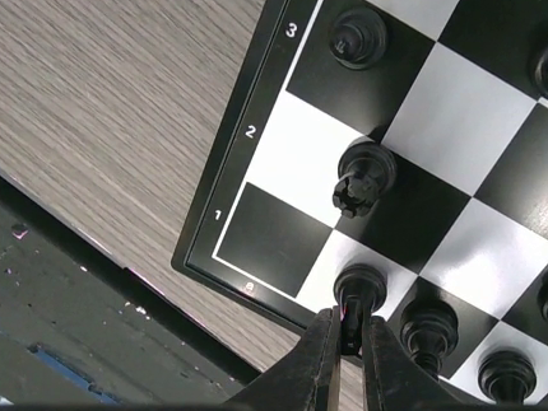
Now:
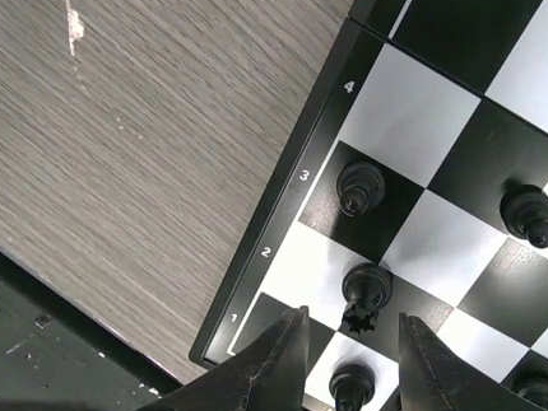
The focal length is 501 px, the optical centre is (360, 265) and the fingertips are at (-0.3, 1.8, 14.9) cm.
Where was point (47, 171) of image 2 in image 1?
[9, 49]
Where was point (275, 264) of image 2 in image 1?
[261, 145]
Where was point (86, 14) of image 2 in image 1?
out of view
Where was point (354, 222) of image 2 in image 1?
[352, 88]
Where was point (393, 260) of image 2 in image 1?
[397, 137]
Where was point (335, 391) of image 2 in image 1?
[341, 290]
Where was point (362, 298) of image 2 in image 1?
[360, 172]
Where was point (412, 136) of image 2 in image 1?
out of view
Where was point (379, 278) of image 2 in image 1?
[381, 157]
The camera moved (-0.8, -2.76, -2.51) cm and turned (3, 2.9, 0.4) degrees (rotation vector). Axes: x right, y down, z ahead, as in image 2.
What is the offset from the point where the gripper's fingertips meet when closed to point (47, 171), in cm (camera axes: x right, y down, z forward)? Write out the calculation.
In image 1: (9, 49)
Lens distortion: small
With the camera's turn undone = (9, 49) rotated by (-3, -2.9, -0.4) degrees = (-24, 75)
Shift in y = 75 - 171 = -96 px
Pixels from centre = 75 - 265 = -190 px
Depth = (focal length * move down - pixels from centre * move ahead) / shift = (501 * (-2.76) - (-190) * (-2.51)) / (-96) = (-1382.76 - 476.9) / (-96) = -1859.66 / (-96) = 19.4 cm
Right of the camera: about -12.3 cm
Down from the camera: about -3.7 cm
From the fingertips = (right, down, depth) - fingertips = (-12.3, -3.7, 19.4) - (-0.3, 1.8, 14.9) = (-12.0, -5.5, 4.5) cm
If I closed now, would that point be between the fingertips? no
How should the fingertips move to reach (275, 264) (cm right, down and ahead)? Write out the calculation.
In image 1: (261, 145)
Lens distortion: small
With the camera's turn undone = (261, 145) rotated by (-3, -2.9, -0.4) degrees = (235, 172)
Shift in y = 172 - 264 = -92 px
Pixels from centre = 172 - 265 = -93 px
Depth = (focal length * move down - pixels from centre * move ahead) / shift = (501 * (-2.76) - (-93) * (-2.51)) / (-92) = (-1382.76 - 233.43) / (-92) = -1616.19 / (-92) = 17.6 cm
Right of the camera = (x - centre x) * depth / focal length = (275 - 360) * 17.6 / 501 = -3.0 cm
Down from the camera = (y - centre y) * depth / focal length = (264 - 265) * 17.6 / 501 = 0.0 cm
From the fingertips = (right, down, depth) - fingertips = (-3.0, 0.0, 17.6) - (-0.3, 1.8, 14.9) = (-2.7, -1.8, 2.7) cm
If I closed now, would that point be between the fingertips? no
